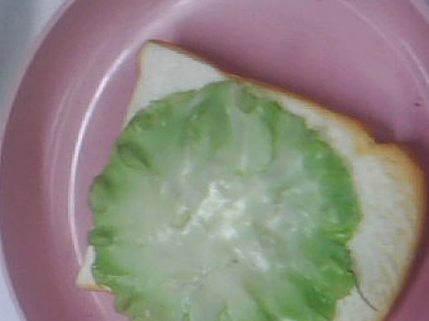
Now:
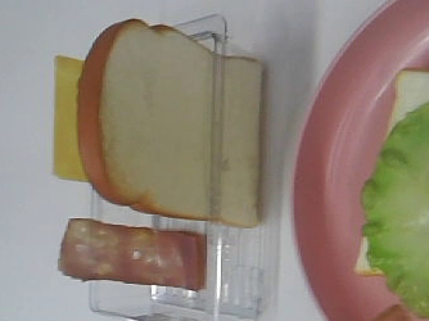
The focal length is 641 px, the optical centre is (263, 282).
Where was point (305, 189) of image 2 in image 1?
[14, 170]
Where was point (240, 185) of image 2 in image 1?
out of view
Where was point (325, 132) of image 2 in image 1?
[45, 100]
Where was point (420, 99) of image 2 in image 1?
[169, 86]
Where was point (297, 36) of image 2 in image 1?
out of view
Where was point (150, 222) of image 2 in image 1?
out of view
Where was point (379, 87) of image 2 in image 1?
[117, 56]
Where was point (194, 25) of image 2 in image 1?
out of view
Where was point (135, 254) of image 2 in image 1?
out of view
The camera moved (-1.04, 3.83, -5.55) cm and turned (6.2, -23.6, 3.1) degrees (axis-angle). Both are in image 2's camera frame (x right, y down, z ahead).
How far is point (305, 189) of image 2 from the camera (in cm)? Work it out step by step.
Match in image 1: (14, 170)
Lens distortion: small
Corrected for the turn = (14, 170) rotated by (-6.2, 23.6, -3.1) degrees = (287, 252)
Disparity in y = 252 - 189 = 63 px
Pixels from centre = 252 - 282 = -30 px
Depth = (focal length * move down - pixels from centre * move ahead) / disparity = (641 * 3.83 - (-30) * (-5.55)) / 63 = (2455.03 - 166.5) / 63 = 2288.53 / 63 = 36.3 cm
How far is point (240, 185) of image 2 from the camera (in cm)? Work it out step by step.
Match in image 1: out of view, so can't triangulate
Estimated depth: about 39.5 cm
